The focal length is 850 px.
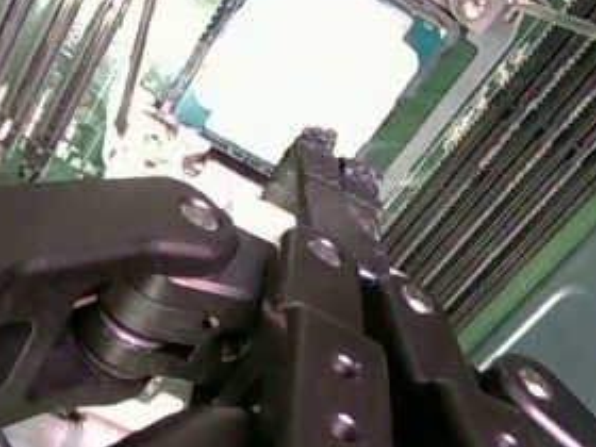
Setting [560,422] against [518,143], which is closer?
[560,422]

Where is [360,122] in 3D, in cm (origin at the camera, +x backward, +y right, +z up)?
(-20.8, 1.5, 2.4)

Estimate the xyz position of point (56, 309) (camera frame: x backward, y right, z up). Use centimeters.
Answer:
(-9.8, -2.8, -1.0)

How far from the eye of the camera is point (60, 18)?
0.200 m

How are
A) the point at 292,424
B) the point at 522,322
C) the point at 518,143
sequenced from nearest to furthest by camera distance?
the point at 292,424
the point at 518,143
the point at 522,322

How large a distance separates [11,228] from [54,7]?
0.406ft

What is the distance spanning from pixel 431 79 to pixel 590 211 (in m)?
0.058

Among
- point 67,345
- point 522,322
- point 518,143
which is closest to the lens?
point 67,345

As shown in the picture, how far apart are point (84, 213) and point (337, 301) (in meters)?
0.034

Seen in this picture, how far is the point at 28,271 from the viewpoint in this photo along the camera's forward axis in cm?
8.6

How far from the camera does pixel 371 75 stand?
0.662 feet

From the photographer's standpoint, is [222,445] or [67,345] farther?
[67,345]

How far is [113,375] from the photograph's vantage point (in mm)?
108

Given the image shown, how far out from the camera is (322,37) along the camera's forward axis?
197 mm

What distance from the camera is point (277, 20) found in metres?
0.194

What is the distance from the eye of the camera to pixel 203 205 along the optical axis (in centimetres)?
11.6

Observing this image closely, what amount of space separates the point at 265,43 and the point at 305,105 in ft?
0.060

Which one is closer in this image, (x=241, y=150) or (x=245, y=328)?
(x=245, y=328)

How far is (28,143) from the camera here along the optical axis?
21.6 centimetres

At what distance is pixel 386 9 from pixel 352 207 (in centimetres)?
6.7

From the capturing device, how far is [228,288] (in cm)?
11.0

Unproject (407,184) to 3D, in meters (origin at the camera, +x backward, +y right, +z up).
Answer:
(-0.225, 0.028, 0.010)
